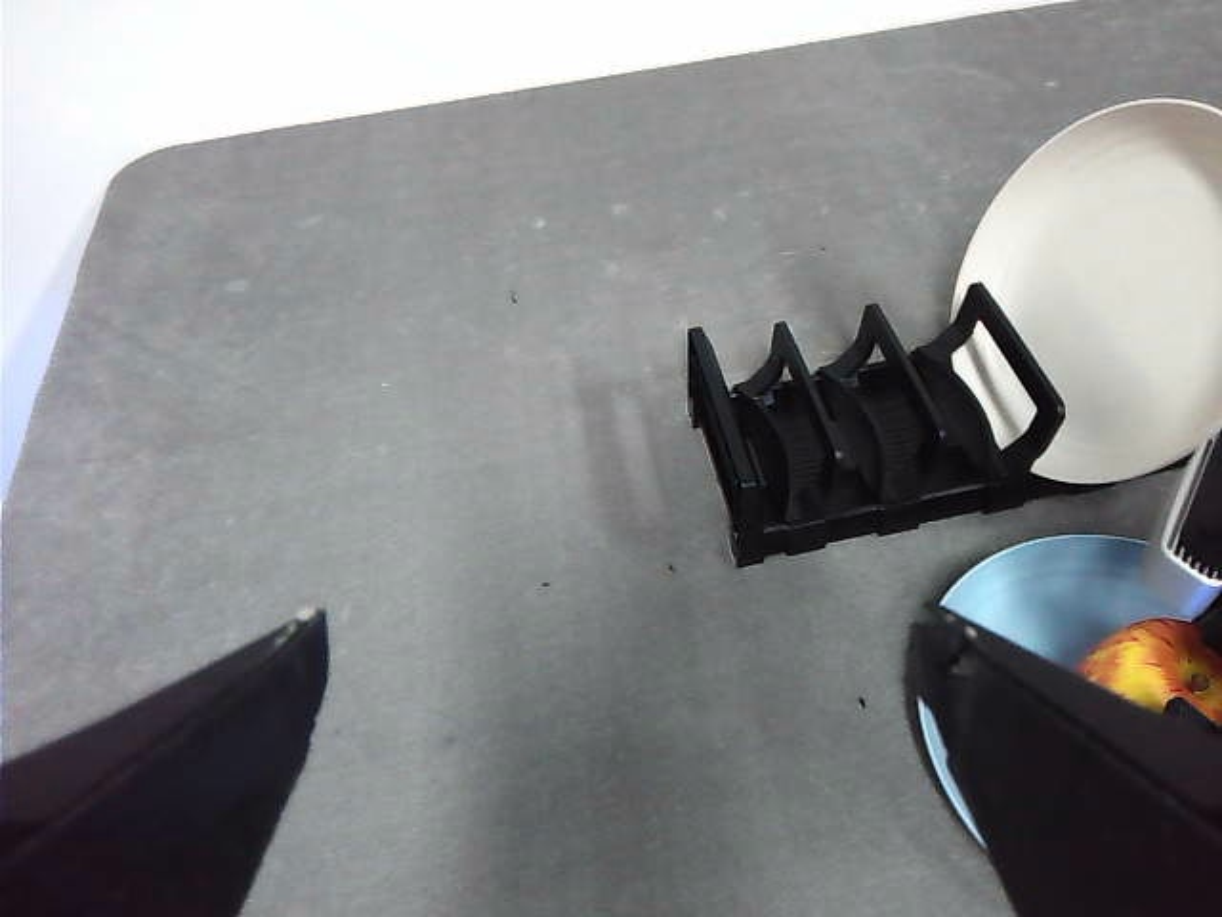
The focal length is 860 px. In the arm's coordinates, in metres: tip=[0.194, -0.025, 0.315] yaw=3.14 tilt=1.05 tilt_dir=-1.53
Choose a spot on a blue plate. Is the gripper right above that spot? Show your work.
Blue plate: at (1033, 593)
Going straight down, the gripper lands: below the image
Offset right in the image: about 0.197 m
Offset up in the image: about 0.176 m
Image right, in the arm's axes = (cos(yaw), sin(yaw)) = (cos(3.14), sin(3.14)) = (-1.000, 0.002)
Image up, in the arm's axes = (-sin(yaw), cos(yaw)) = (-0.002, -1.000)
Move = offset right * image right + offset up * image up = 0.197 * (-1.000, 0.002) + 0.176 * (-0.002, -1.000) = (-0.197, -0.176) m
Target = tip + move = (0.194, -0.025) + (-0.197, -0.176) = (-0.003, -0.201) m
Length of the move = sqrt((-0.197)^2 + (-0.176)^2) = 0.264 m
Lined up (within 0.02 m)? 0.264 >= 0.02, so no
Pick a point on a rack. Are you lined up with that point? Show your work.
Rack: at (860, 428)
Going straight down, the gripper lands: below the image
Offset right in the image: about 0.123 m
Offset up in the image: about 0.285 m
Image right, in the arm's axes = (cos(yaw), sin(yaw)) = (cos(3.14), sin(3.14)) = (-1.000, 0.002)
Image up, in the arm's axes = (-sin(yaw), cos(yaw)) = (-0.002, -1.000)
Move = offset right * image right + offset up * image up = 0.123 * (-1.000, 0.002) + 0.285 * (-0.002, -1.000) = (-0.124, -0.285) m
Target = tip + move = (0.194, -0.025) + (-0.124, -0.285) = (0.070, -0.310) m
Length of the move = sqrt((-0.124)^2 + (-0.285)^2) = 0.311 m
Lined up (within 0.02 m)? 0.311 >= 0.02, so no
